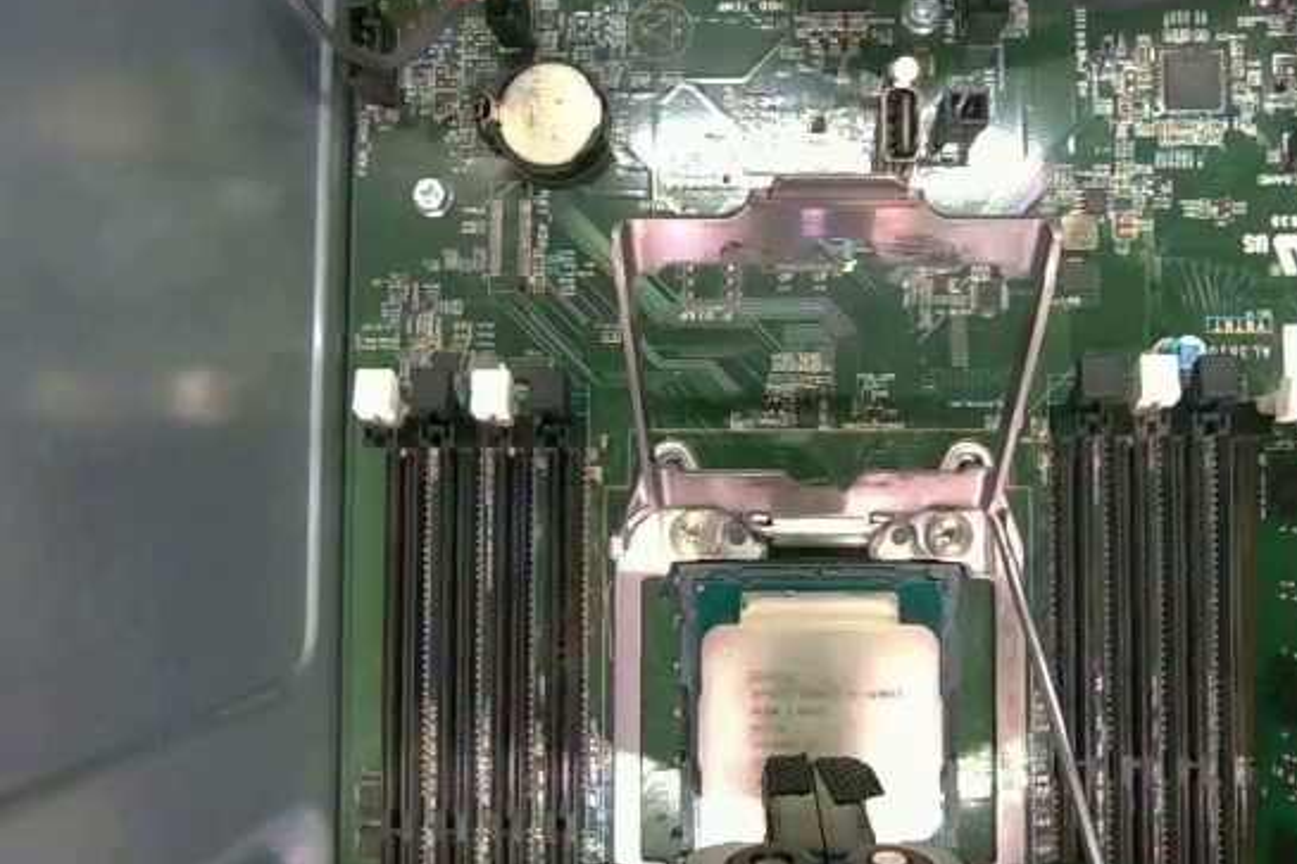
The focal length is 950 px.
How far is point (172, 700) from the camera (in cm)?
13.3
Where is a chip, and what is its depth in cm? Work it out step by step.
Location: (1193, 72)
Edge pixels: (1162, 80), (1224, 80)
Size in the image = 1224 - 1162 = 62 px
Actual size ≈ 1.2 cm
Distance = focal length * actual size / size in the image = 950 * 1.2 / 62 = 18.4 cm
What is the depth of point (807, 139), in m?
0.181
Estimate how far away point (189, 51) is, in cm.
13.7
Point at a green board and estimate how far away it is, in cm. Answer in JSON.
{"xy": [1138, 129], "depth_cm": 18.0}
